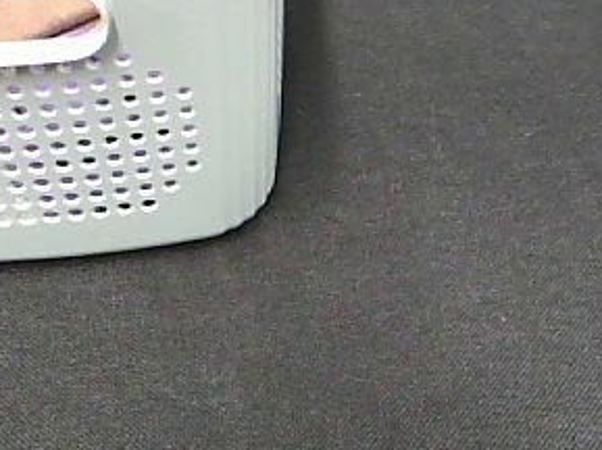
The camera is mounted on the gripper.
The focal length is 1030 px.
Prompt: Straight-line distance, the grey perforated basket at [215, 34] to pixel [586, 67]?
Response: I'd say 23.5 cm.

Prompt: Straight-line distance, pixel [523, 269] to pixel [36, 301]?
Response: I'd say 20.5 cm.

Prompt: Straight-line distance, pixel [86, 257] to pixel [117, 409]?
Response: I'd say 7.8 cm.

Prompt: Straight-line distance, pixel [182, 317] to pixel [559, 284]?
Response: I'd say 15.7 cm.

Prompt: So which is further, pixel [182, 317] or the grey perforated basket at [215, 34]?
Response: Pixel [182, 317].

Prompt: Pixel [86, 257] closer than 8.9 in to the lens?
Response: No

